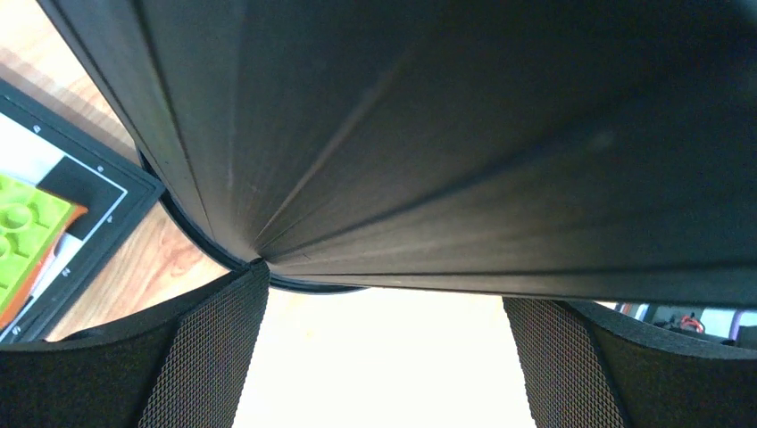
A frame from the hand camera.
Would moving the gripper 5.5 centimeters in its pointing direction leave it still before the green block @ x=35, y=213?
No.
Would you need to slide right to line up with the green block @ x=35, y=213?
No.
